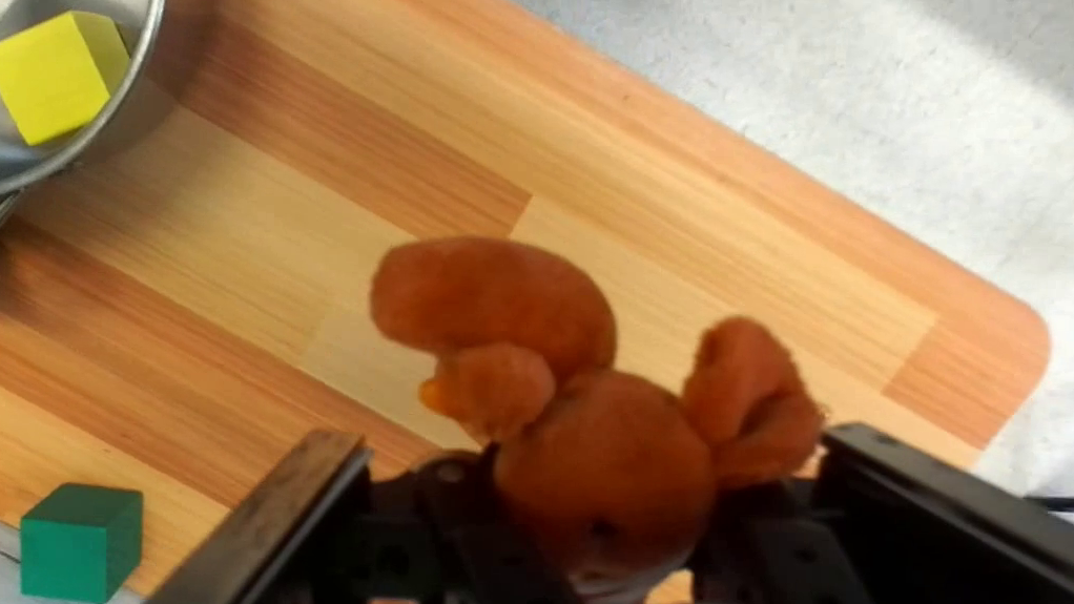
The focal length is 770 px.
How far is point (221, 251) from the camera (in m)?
0.272
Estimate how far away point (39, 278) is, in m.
0.281
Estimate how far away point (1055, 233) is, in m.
0.780
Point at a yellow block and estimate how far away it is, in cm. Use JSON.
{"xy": [53, 78], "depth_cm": 22.9}
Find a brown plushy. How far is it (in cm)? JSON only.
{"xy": [605, 451], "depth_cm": 12.4}
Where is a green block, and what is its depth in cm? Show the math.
Pixel: (82, 541)
Endpoints: (18, 536), (141, 549)
Span in the image = √((141 − 18)² + (549 − 536)²) = 124 px
True span ≈ 4.2 cm
Distance = focal length × true span / span in the image = 770 × 4.2 / 124 = 26.1 cm
